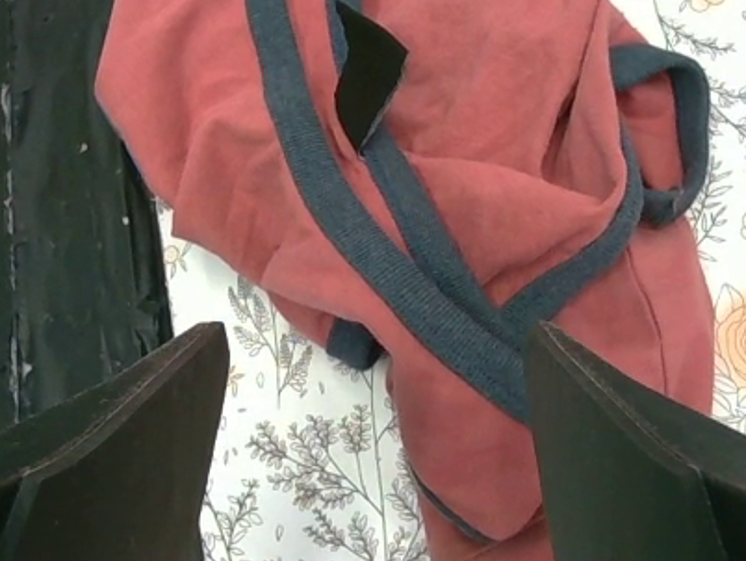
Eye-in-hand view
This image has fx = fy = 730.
Operator: If the goal is to move the gripper away from the red cloth at x=509, y=117, is the correct sideways direction left or right?
A: left B: right
Robot: A: left
Operator: From the camera's view, does the gripper sit left or right of the navy-edged strap at x=635, y=64?
A: left B: right
Robot: A: left
